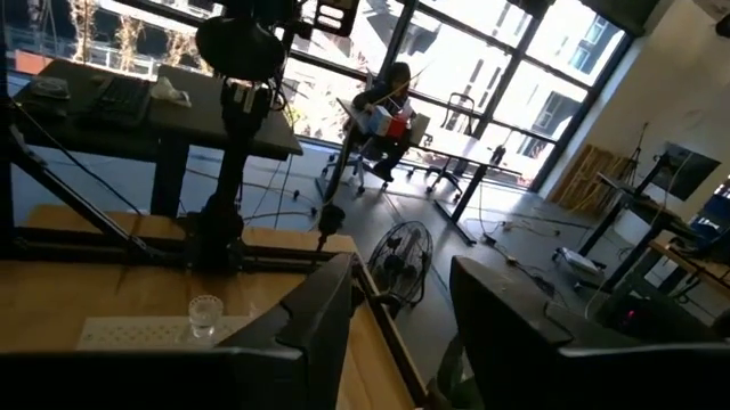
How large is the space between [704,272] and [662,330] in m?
0.51

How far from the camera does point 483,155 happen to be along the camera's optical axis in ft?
11.03

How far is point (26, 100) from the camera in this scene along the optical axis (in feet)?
3.31

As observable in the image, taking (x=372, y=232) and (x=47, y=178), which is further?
(x=372, y=232)

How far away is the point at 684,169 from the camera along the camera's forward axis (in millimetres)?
3056

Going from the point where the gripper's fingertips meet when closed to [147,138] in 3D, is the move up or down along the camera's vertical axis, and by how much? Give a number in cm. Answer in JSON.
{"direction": "up", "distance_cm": 21.9}

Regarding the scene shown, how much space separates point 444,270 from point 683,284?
210.3 cm

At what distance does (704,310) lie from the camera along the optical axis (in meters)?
3.19

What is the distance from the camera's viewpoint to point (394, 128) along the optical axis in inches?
108.32

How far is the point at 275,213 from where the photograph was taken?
9.007ft

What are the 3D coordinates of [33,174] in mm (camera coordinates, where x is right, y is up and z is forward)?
(-567, 51, 613)

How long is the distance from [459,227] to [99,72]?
10.321 ft

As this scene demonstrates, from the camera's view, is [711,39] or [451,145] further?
[711,39]

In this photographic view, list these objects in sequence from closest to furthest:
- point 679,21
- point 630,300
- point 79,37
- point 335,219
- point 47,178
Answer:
point 335,219 → point 47,178 → point 630,300 → point 79,37 → point 679,21

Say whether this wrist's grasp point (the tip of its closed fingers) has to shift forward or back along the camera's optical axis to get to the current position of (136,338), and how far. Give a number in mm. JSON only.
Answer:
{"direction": "forward", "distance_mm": 357}

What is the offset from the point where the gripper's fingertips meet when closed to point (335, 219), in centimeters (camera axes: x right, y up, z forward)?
(-5.5, 0.1, 35.2)

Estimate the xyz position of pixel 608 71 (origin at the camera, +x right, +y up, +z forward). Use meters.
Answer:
(3.122, 1.774, 4.832)

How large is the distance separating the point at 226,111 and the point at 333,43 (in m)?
3.40

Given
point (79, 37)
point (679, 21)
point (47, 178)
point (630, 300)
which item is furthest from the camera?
point (679, 21)

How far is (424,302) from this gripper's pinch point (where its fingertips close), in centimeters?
252.6

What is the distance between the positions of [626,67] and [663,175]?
86.82 inches

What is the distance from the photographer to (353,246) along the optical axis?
1111mm

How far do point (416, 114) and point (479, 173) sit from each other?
112.8cm

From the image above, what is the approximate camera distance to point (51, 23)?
2982 millimetres

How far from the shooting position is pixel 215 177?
2880mm

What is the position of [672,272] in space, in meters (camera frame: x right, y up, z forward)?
(2.510, -0.565, 3.055)

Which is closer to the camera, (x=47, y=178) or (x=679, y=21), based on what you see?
(x=47, y=178)
